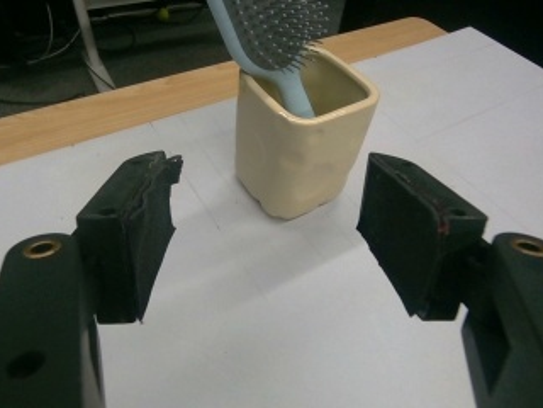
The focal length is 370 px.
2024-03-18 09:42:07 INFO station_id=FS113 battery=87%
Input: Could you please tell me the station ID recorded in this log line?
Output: FS113
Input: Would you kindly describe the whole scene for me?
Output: Two dark gripper jaws reach in from the left and right over a white tabletop. Between and beyond them is a squarish cream cup with a light blue hairbrush leaning in it. Behind the white surface is a wooden edge, with a dark area and some cables in the background.
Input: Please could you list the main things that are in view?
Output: In view are a cream cup, a light blue hairbrush, two dark gripper jaws, a white surface with a wooden edge, and some cables in the background.
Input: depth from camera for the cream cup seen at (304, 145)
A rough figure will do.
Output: I'd estimate 24 cm.
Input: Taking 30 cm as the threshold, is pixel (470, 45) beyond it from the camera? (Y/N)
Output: Y.
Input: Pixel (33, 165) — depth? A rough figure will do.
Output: The depth is 32 cm.
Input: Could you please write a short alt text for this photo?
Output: A light blue hairbrush stands in a cream cup on a white surface, seen between two dark gripper jaws.
